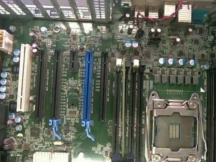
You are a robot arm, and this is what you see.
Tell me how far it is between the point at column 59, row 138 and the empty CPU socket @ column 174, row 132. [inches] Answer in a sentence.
The Euclidean distance from the point at column 59, row 138 to the empty CPU socket @ column 174, row 132 measures 5.9 inches.

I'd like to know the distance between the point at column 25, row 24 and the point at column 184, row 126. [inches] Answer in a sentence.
The point at column 25, row 24 and the point at column 184, row 126 are 10.1 inches apart.

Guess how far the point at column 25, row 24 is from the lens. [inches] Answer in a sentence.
The estimated depth of the point at column 25, row 24 from the camera is 10.4 inches.

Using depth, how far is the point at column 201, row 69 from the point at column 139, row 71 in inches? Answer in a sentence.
The point at column 201, row 69 and the point at column 139, row 71 are 3.4 inches apart.

